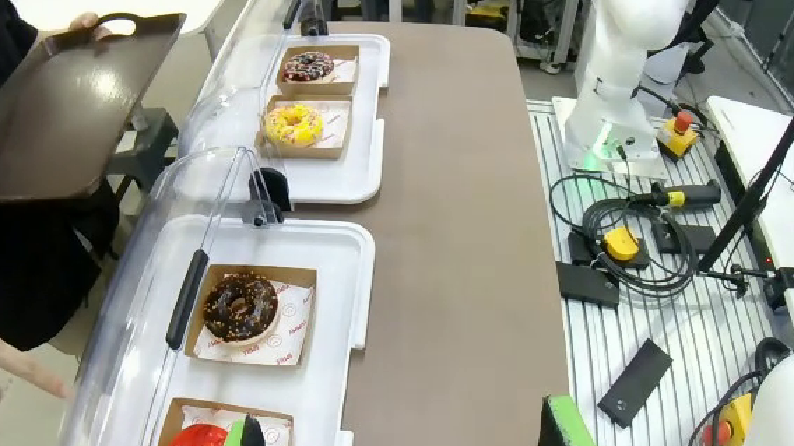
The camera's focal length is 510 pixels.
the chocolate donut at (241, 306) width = 9cm.
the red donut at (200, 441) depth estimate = 50cm.
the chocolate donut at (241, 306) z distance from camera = 60cm.
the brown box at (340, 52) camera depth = 92cm.
